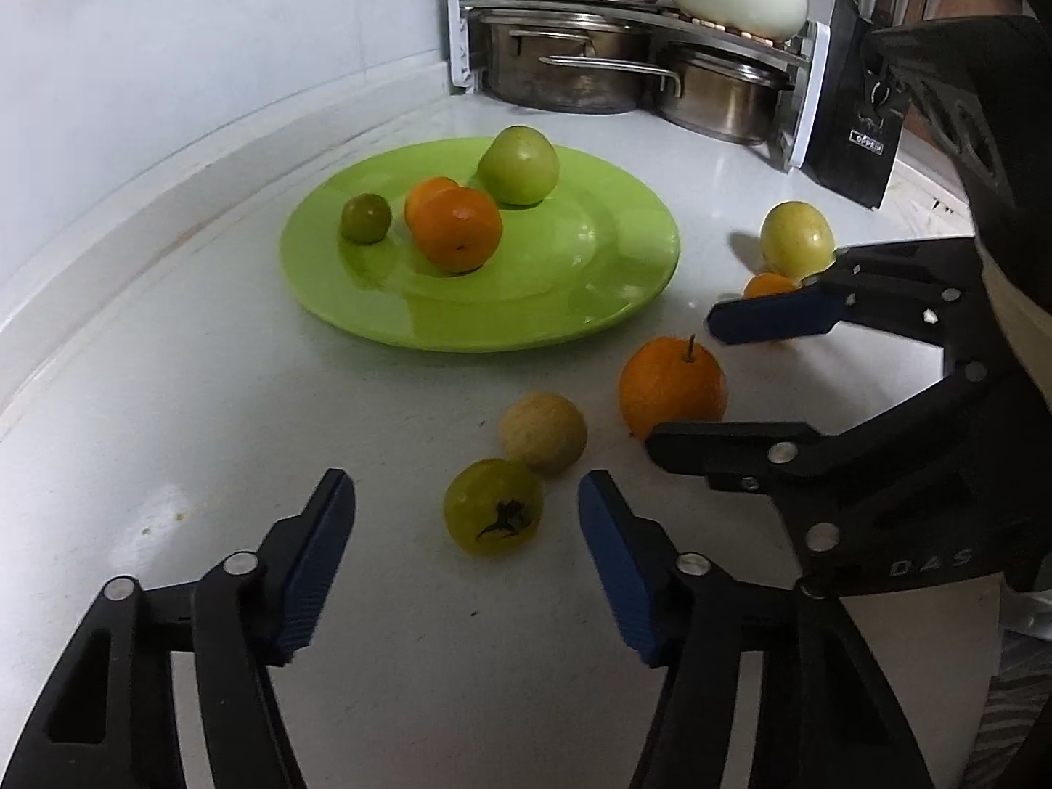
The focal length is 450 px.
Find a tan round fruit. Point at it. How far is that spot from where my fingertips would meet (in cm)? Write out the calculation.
Where the fingertips would meet: pixel (465, 479), depth: about 13.1 cm
Tan round fruit: pixel (544, 432), depth: about 13.7 cm
Ahead = object depth - fingertip depth = 13.7 - 13.1 = 0.6 cm
Right of the fingertips: about 2.5 cm
Down from the fingertips: about -1.3 cm
Distance = sqrt(ahead^2 + right^2 + down^2) = sqrt(0.6^2 + 2.5^2 + (-1.3)^2) = 2.9 cm
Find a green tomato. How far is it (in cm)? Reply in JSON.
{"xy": [493, 515], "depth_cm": 11.6}
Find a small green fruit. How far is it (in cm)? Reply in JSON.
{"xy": [366, 216], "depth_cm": 22.9}
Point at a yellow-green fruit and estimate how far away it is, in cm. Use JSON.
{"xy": [795, 240], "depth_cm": 19.2}
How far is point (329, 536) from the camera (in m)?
0.091
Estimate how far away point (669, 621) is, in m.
0.061
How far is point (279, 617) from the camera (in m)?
0.062
